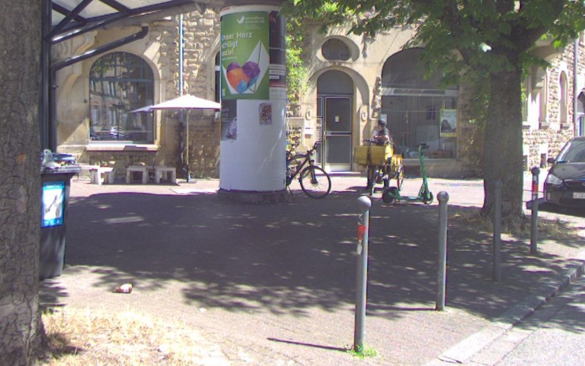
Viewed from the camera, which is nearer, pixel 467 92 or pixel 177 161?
pixel 177 161

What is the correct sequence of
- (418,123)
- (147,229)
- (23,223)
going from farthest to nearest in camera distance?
(418,123) > (147,229) > (23,223)

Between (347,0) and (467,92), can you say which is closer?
(347,0)

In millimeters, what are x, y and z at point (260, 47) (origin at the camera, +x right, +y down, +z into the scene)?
(-628, -2538, 11785)

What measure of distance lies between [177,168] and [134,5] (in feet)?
33.8

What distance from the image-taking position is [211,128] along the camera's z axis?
55.8 ft

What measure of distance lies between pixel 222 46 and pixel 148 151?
5.33m

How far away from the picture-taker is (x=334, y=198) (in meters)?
12.8

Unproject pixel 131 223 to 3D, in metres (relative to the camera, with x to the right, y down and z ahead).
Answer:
(-2.33, 0.57, 8.67)

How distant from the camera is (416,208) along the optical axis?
1123 cm

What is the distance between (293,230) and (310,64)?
33.8ft

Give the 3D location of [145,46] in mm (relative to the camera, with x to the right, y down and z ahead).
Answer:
(-4014, -3583, 16191)

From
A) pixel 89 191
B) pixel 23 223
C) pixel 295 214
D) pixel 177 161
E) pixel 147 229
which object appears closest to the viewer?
pixel 23 223

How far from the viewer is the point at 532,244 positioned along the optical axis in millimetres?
8393

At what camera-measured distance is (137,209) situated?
33.7 ft

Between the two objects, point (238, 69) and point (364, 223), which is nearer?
point (364, 223)

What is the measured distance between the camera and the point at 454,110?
20.1m

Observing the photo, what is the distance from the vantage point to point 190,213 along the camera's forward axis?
32.9 feet

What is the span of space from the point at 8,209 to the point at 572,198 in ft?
36.5

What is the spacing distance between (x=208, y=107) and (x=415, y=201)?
269 inches

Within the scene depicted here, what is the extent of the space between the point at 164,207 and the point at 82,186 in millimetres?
3752

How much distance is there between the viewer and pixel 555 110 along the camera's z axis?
2469 centimetres

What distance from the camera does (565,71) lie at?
26.7m
